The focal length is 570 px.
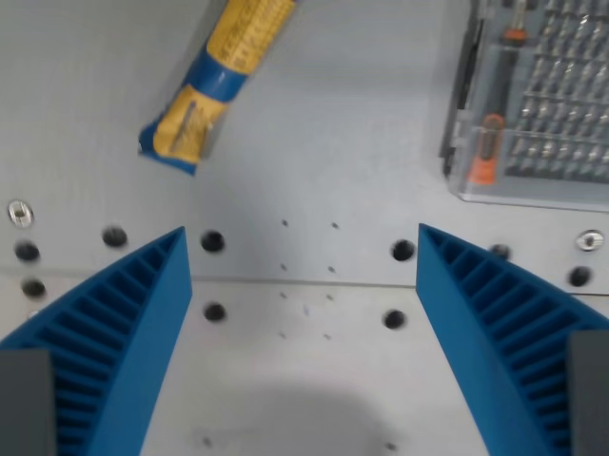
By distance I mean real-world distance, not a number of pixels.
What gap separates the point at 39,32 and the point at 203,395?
0.305 metres

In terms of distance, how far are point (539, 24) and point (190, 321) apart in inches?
12.72

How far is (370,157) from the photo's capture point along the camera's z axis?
15.74 inches

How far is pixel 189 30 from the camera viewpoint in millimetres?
361

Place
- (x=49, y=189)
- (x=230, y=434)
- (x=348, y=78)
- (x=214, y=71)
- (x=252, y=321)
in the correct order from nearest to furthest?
(x=214, y=71)
(x=348, y=78)
(x=49, y=189)
(x=252, y=321)
(x=230, y=434)

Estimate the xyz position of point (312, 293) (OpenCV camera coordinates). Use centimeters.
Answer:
(0.4, 4.6, 44.8)

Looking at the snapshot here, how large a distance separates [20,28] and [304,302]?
0.270 m

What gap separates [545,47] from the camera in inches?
13.94

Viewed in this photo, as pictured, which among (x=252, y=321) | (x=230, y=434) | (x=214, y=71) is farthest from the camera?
(x=230, y=434)

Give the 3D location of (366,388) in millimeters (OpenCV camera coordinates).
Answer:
(50, 131, 490)

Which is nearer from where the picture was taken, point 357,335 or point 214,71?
point 214,71

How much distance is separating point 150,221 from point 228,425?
0.203 meters

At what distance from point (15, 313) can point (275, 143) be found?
0.247 metres

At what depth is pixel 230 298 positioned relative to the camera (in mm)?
450

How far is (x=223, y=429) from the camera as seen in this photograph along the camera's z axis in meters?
0.510

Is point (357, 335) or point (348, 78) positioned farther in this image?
point (357, 335)

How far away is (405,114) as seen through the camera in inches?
15.23

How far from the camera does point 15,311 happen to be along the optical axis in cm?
45.2

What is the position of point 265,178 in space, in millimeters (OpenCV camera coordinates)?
(-30, -39, 406)

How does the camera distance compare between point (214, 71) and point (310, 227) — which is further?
point (310, 227)

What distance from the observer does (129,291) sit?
12.7 centimetres

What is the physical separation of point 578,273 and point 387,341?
0.155 meters

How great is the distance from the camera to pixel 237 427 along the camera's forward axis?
50.9 cm
